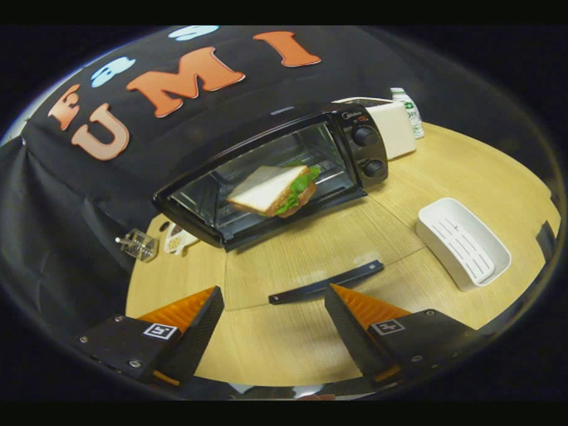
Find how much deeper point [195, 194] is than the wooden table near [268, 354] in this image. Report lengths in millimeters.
Around 138 millimeters
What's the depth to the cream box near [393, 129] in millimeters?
Around 315 millimeters
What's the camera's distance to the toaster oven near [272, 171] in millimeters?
Around 323 millimeters
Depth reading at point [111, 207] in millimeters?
Around 709 millimeters
